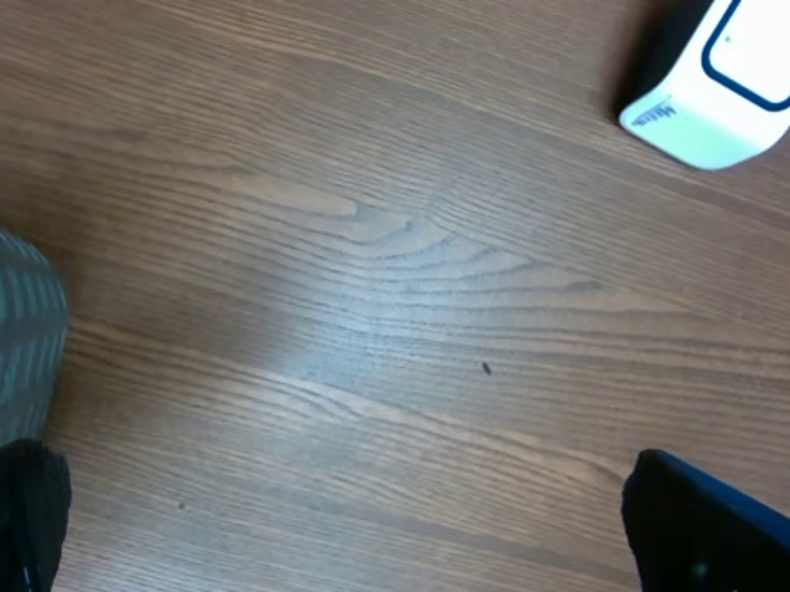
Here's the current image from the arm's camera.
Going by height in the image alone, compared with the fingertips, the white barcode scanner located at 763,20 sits higher.
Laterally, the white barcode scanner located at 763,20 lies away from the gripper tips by 26.1 centimeters right.
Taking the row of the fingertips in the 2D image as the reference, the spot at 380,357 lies above it.
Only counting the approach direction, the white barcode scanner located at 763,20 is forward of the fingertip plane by 31.8 centimeters.
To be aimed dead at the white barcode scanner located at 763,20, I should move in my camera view up.
